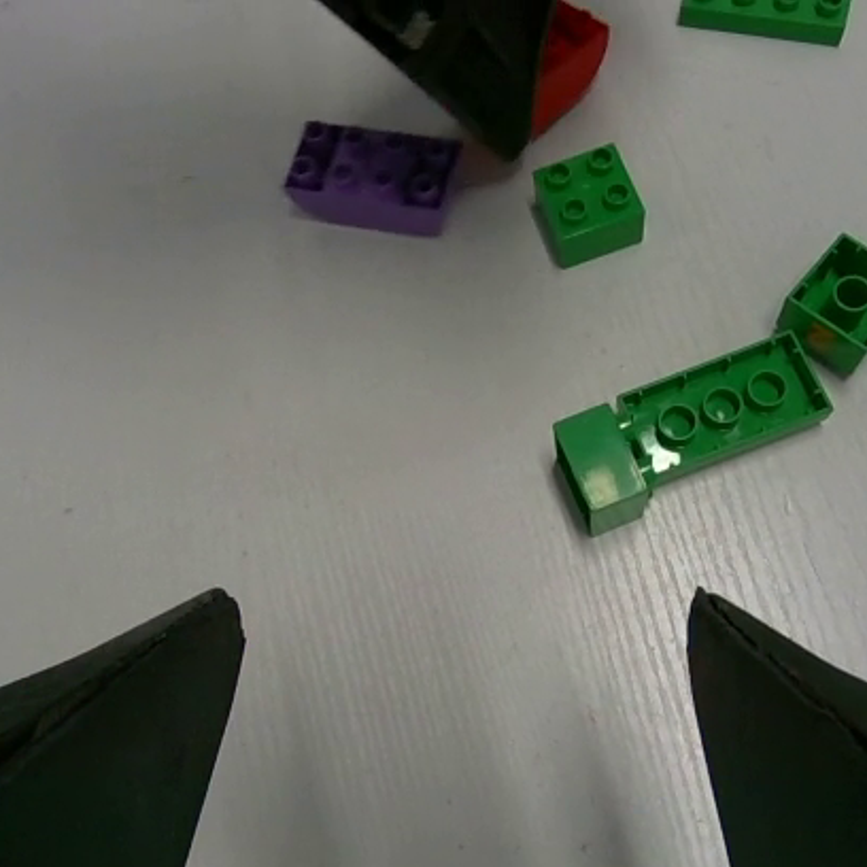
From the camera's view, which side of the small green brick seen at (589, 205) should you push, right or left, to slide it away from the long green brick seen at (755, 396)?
Right

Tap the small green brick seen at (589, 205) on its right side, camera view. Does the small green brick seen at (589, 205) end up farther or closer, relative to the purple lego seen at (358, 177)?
Closer

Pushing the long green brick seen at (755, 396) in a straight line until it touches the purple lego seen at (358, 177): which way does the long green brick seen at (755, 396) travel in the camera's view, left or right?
Left

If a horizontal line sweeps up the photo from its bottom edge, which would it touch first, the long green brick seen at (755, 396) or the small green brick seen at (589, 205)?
The long green brick

